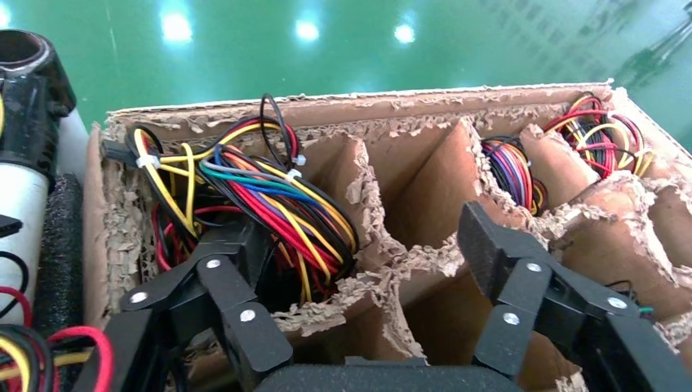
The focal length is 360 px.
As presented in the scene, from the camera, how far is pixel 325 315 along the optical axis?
0.15 meters

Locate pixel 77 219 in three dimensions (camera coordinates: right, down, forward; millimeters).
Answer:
(-158, 11, 206)

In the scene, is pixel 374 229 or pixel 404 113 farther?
pixel 404 113

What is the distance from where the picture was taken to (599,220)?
23.7 centimetres

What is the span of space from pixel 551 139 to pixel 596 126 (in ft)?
0.14

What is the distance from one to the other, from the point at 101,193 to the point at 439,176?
0.20m

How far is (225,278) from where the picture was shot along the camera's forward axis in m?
0.10

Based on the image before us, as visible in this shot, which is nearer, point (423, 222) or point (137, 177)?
point (137, 177)

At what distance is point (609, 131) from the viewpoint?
27.2 cm

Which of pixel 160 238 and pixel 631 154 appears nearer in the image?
pixel 160 238

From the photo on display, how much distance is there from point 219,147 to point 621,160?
28.7cm

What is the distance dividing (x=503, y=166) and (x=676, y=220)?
17.7cm

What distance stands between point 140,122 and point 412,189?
0.633 feet

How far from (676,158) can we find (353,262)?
29.2 centimetres

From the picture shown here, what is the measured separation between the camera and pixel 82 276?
0.20 m

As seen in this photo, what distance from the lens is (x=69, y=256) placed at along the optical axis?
197mm

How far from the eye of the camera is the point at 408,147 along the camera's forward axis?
23.8cm

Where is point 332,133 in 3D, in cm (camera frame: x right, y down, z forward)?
(-0.8, -3.7, 19.5)

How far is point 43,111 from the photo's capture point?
0.16m

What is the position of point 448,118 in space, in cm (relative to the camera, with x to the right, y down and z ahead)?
(6.7, -5.4, 23.3)

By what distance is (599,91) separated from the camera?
1.001ft
